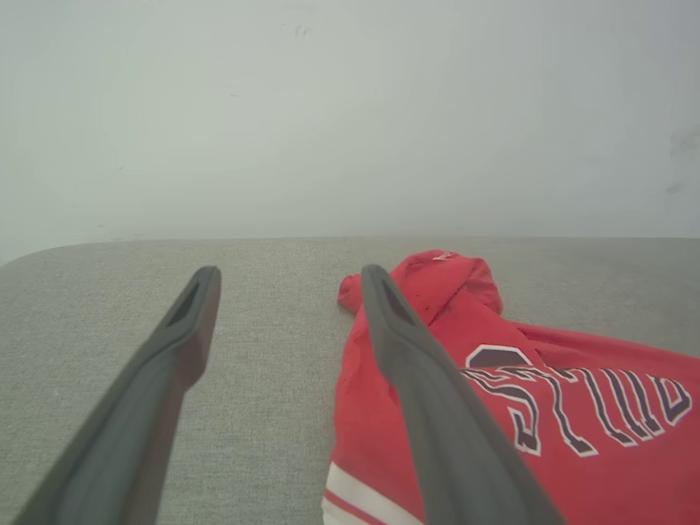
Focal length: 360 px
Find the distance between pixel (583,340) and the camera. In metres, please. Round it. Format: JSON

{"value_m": 0.31}

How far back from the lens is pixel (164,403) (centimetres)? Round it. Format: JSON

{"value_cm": 6}

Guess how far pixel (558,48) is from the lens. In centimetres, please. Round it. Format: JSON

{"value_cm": 58}

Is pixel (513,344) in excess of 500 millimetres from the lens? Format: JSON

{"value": false}

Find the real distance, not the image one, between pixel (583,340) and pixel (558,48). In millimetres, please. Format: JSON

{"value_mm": 507}

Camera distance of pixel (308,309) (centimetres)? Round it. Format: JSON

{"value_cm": 32}

